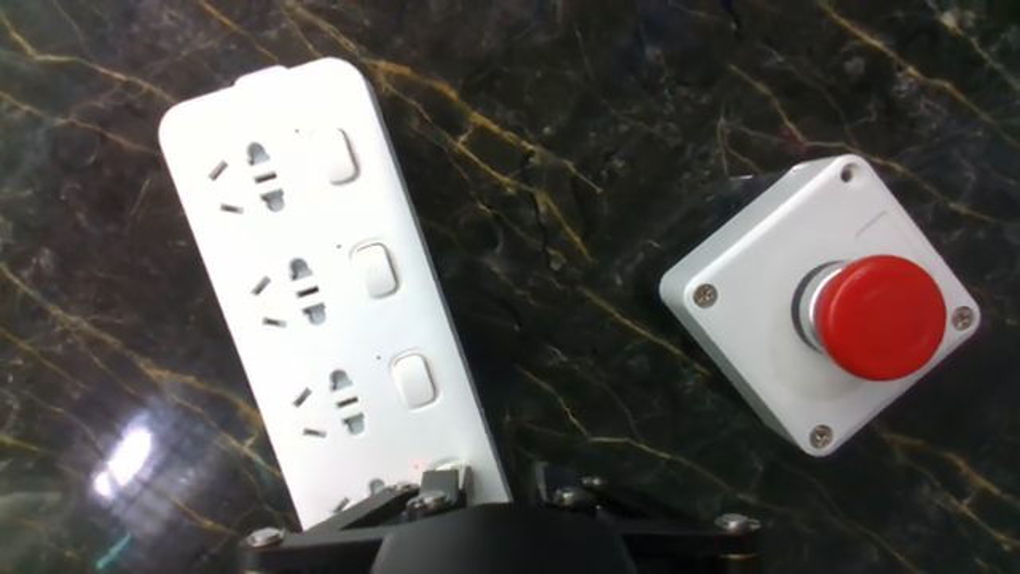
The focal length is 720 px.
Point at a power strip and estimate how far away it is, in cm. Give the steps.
Position in the image: (274, 144)
Endpoints: (233, 337), (431, 269)
Span in pixels = sqrt((431 - 233)^2 + (337 - 269)^2) = 209 px
Actual span: about 6.4 cm
Depth = focal length * actual span / span in pixels = 720 * 6.4 / 209 = 22.0 cm
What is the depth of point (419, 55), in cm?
27.8
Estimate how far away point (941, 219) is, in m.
0.29
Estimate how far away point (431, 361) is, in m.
0.22
